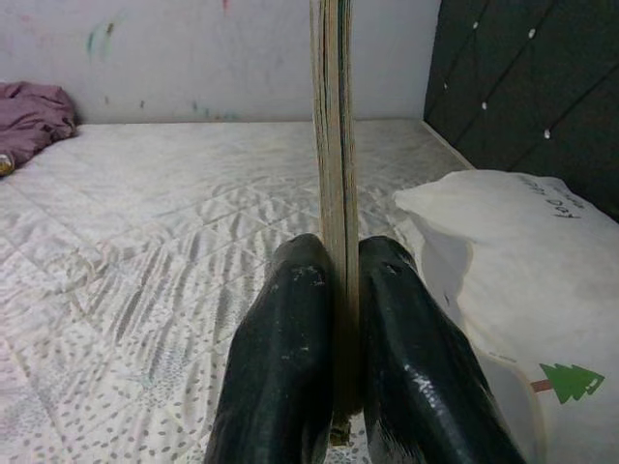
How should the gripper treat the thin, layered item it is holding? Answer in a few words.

Grip firmly, keeping the layers together.

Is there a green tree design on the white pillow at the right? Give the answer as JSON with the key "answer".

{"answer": "yes"}

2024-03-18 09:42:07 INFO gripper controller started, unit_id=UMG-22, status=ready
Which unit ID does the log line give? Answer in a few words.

UMG-22

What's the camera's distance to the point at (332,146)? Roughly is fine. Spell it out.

three inches

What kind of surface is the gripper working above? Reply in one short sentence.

It is a bed covered with a pale, patterned sheet.

